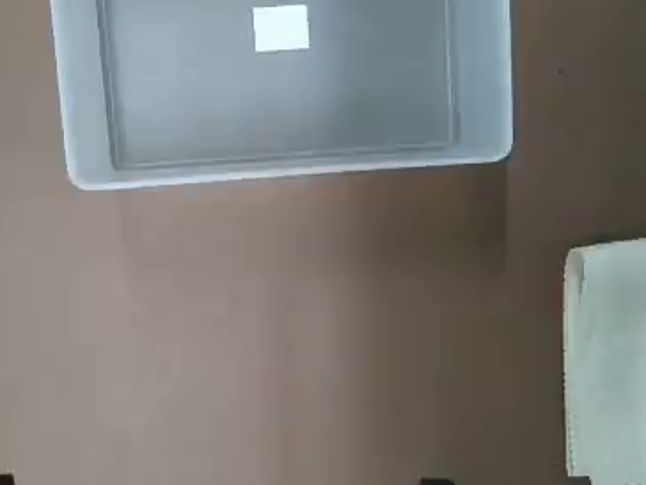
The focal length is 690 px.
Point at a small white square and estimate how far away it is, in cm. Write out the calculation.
Location: (281, 25)
Endpoints: (254, 28), (307, 28)
Size in pixels = 307 - 254 = 53 px
Physical size ~ 4.5 cm
Distance from the camera = focal length * physical size / size in pixels = 690 * 4.5 / 53 = 58.6 cm
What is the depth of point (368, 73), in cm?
58.7
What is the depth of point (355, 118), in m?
0.59
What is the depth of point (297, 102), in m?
0.59
